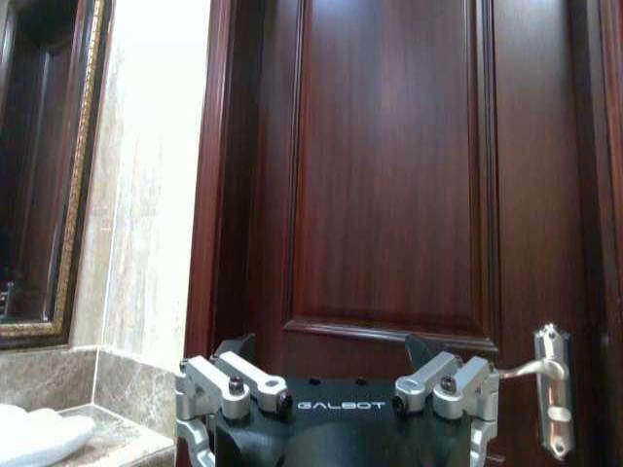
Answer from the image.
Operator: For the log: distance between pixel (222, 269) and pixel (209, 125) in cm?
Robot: 27 cm.
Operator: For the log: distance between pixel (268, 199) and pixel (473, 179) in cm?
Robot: 48 cm.
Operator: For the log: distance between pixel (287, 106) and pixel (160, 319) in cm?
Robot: 53 cm.
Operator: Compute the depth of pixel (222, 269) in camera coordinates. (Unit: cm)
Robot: 74 cm.
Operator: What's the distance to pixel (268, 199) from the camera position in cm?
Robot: 82 cm.
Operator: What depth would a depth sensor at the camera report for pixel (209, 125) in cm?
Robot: 78 cm.
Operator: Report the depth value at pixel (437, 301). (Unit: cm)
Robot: 59 cm.
